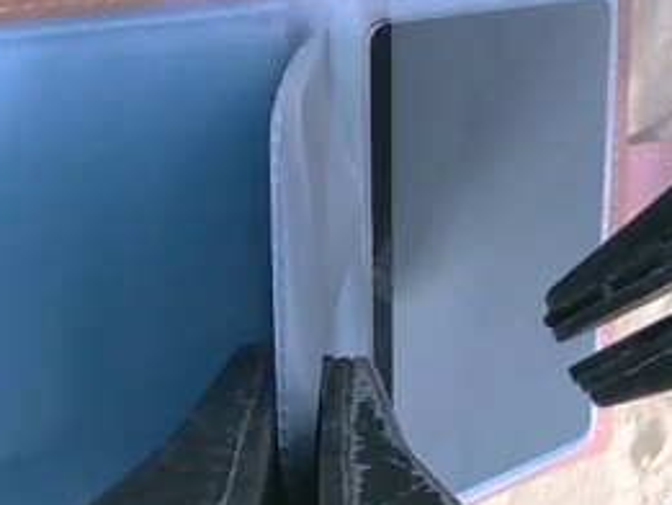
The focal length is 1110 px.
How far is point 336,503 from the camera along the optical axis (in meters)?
0.092

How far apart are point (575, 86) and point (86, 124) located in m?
0.094

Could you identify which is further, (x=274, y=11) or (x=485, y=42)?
(x=485, y=42)

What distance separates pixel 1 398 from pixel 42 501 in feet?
0.054

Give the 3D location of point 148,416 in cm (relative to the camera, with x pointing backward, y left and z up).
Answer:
(-15.9, 2.6, -2.3)

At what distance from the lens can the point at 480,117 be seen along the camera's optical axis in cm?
18.4

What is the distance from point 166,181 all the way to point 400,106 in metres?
0.041

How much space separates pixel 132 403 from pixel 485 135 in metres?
0.073

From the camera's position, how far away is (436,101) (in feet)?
0.583

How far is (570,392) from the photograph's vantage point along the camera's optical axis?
0.720ft

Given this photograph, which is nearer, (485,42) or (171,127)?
(171,127)

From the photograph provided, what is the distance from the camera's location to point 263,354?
13.9 centimetres

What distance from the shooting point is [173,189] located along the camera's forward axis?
0.505 ft

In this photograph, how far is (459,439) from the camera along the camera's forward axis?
0.199m

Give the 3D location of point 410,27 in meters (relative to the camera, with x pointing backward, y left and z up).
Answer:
(-0.170, -0.012, 0.035)

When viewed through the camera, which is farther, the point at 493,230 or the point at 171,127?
the point at 493,230

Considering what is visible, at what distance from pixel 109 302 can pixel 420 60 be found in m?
0.061

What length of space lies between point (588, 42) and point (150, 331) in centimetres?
9.7

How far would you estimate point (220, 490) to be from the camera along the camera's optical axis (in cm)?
9.5

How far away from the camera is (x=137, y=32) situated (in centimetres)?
14.6

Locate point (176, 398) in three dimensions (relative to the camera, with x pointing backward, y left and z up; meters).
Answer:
(-0.161, 0.023, -0.021)
